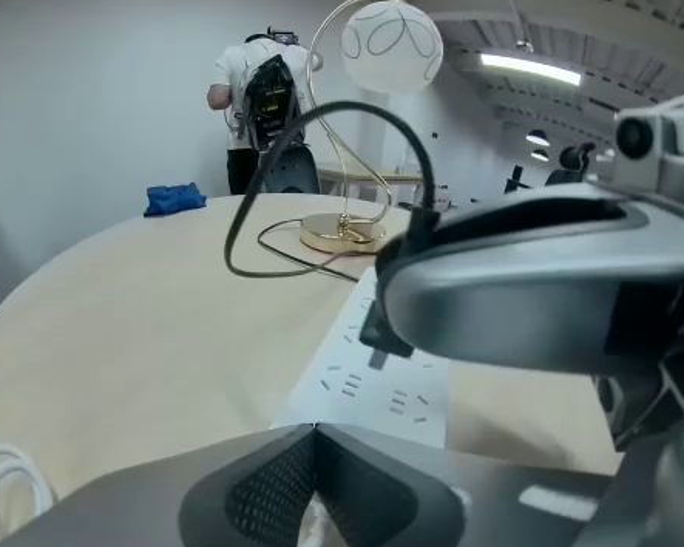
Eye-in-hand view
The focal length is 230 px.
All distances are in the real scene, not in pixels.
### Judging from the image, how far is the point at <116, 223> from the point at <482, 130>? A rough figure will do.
Around 524 cm

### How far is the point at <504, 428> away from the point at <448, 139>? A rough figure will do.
Around 408 cm

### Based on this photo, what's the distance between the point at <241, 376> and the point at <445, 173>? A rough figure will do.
Around 415 cm

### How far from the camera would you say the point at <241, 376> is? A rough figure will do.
Around 14 cm

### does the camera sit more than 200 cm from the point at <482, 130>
Yes

